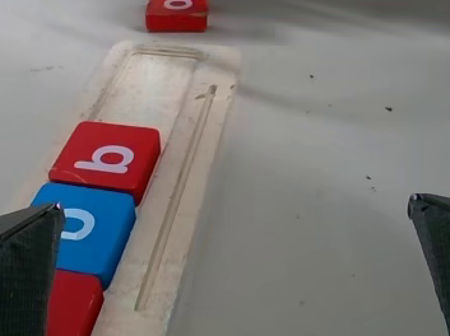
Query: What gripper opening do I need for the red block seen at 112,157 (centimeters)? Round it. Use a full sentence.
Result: The true width of the red block seen at 112,157 is 3 cm.
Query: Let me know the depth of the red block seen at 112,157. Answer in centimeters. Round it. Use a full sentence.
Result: The range from the camera to the red block seen at 112,157 is 17 cm.
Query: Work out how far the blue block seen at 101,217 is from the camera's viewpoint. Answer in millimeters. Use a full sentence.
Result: The depth of the blue block seen at 101,217 is 148 mm.
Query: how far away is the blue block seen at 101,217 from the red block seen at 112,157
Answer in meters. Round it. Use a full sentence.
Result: The 3D distance between the red block seen at 112,157 and the blue block seen at 101,217 comes to 0.03 m.
